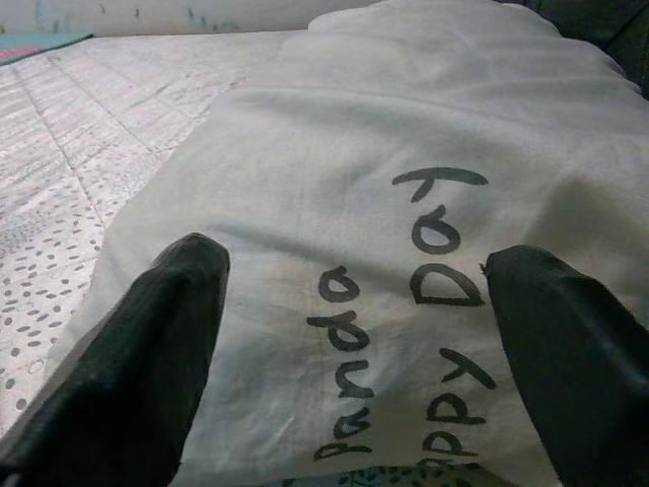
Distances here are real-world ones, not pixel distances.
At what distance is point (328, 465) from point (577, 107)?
18.8 centimetres

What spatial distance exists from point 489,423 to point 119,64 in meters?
1.186

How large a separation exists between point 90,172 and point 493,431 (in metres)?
0.530

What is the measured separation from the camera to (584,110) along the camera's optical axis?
17.6cm

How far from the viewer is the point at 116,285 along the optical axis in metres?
0.202

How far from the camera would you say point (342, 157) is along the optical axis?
178 mm

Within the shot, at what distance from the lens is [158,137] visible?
60.6 centimetres

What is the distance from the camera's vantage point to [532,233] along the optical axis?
0.138m

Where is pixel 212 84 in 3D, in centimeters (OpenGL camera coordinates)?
(-22.3, 31.0, -82.6)

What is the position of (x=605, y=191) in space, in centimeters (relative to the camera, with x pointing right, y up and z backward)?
(8.9, 1.5, -13.1)

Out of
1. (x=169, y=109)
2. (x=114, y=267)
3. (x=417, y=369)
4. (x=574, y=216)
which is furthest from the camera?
(x=169, y=109)

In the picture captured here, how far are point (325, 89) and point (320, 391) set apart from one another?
142mm

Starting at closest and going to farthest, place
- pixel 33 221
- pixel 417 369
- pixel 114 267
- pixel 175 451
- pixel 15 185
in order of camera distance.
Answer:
pixel 175 451, pixel 417 369, pixel 114 267, pixel 33 221, pixel 15 185

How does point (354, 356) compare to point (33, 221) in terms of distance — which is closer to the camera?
point (354, 356)

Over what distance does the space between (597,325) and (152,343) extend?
0.068 m

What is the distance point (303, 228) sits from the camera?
0.168 metres

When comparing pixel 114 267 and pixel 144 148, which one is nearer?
pixel 114 267

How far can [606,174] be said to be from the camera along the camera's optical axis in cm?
13.3

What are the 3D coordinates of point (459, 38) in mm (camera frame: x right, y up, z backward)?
(81, 120, -246)

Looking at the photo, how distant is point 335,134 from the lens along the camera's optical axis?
18.7 centimetres

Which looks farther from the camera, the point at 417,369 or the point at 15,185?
the point at 15,185

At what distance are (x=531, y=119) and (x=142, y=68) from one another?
1039mm

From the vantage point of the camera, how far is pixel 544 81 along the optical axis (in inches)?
7.60
